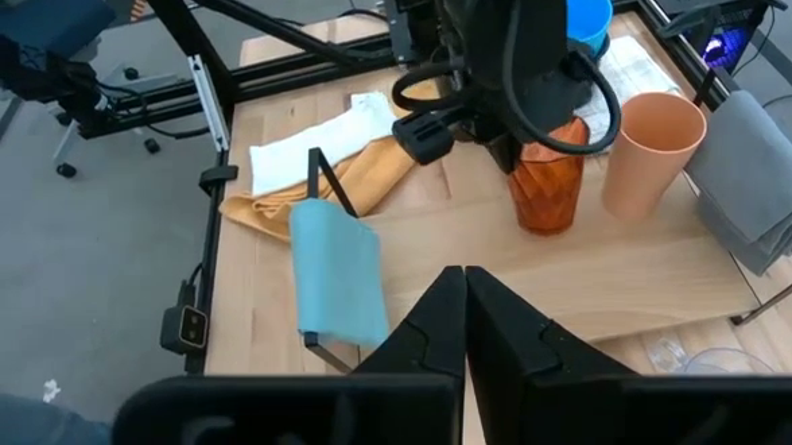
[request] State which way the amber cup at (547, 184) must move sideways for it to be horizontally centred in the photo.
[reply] Left
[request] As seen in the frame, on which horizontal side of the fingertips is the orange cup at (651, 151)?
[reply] Right
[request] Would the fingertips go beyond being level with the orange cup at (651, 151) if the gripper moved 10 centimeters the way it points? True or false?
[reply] False
